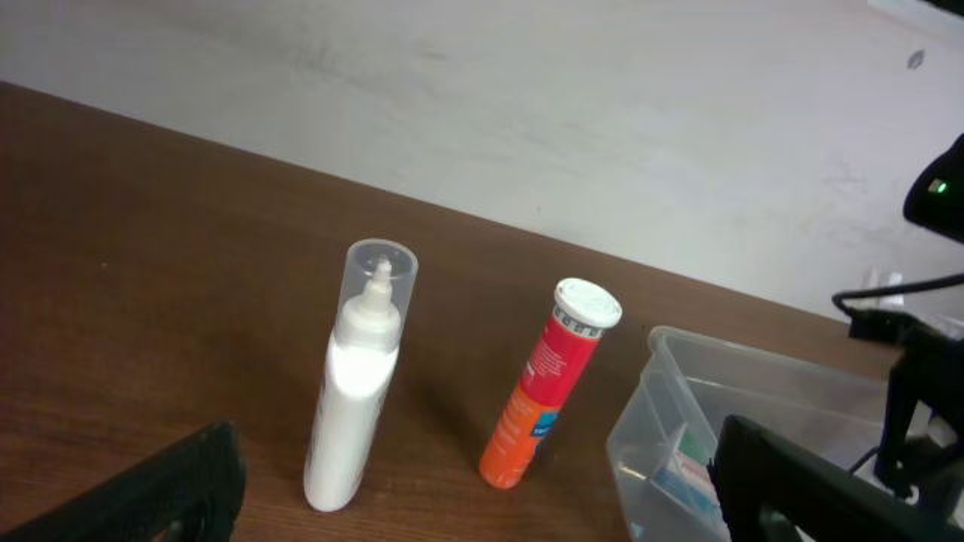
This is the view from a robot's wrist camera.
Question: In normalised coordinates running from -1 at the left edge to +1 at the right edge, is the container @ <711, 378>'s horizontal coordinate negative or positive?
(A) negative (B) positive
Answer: B

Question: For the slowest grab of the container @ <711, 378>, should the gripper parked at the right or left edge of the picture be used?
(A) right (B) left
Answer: B

